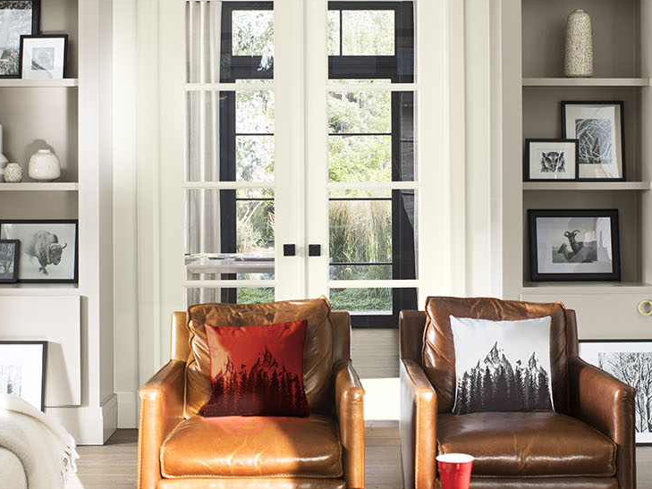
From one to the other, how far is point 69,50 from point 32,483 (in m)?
2.69

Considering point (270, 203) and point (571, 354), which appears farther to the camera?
point (270, 203)

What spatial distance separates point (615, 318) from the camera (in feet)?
14.9

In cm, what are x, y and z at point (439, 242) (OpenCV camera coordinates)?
(59, -1, 494)

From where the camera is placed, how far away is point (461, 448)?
2949 mm

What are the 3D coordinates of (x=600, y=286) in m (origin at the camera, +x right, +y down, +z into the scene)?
(1.34, 0.20, 4.59)

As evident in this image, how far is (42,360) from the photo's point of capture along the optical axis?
4477 mm

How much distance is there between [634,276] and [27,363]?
10.1ft

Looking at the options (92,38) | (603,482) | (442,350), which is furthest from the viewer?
(92,38)

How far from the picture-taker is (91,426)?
4540mm

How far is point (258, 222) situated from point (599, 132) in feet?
5.95

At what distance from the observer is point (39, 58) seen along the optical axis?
4.74m

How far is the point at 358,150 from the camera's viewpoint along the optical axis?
4934mm

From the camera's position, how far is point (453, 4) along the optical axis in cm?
489

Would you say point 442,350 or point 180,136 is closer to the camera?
point 442,350

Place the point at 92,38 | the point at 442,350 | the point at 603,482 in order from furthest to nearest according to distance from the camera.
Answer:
1. the point at 92,38
2. the point at 442,350
3. the point at 603,482

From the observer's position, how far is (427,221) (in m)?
4.94

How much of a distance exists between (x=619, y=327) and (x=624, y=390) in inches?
63.7

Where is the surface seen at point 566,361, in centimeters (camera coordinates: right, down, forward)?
(90, 44, 352)

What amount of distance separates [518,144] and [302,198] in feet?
3.74

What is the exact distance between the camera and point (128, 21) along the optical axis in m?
4.87

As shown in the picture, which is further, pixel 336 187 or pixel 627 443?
pixel 336 187

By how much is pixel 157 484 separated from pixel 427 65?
2805 millimetres
